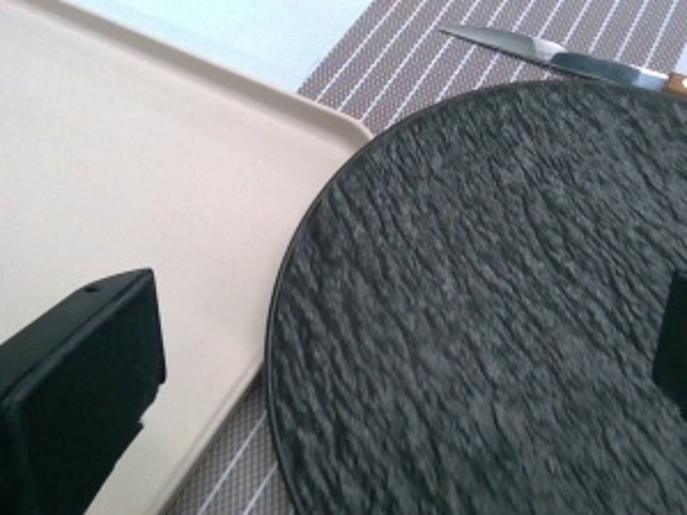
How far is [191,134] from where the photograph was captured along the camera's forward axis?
23.5cm

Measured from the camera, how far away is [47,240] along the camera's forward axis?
0.216 meters

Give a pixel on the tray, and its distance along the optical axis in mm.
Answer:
[81, 175], 231 mm

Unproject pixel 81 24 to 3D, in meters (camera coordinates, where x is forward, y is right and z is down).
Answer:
(0.278, -0.144, -0.129)

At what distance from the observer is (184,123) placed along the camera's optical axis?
0.239 m

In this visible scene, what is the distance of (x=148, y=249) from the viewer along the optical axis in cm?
20.8

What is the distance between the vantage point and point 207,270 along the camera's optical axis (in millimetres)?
201

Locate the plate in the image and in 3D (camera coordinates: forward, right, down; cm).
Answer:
(564, 325), at (16.0, 7.2, 2.2)

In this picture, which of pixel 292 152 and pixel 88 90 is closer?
pixel 292 152

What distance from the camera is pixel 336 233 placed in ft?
0.584

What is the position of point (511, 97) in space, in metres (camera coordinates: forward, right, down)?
(0.196, 0.067, -0.064)

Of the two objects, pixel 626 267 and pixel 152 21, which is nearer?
pixel 626 267

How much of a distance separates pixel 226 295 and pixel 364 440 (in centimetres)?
8.1

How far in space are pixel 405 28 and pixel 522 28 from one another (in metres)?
0.059

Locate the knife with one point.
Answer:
(653, 83)

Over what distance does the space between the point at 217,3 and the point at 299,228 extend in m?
0.178

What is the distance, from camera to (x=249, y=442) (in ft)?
0.559

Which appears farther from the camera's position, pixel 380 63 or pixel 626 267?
pixel 380 63

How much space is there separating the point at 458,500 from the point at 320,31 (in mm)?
229

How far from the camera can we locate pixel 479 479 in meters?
0.141
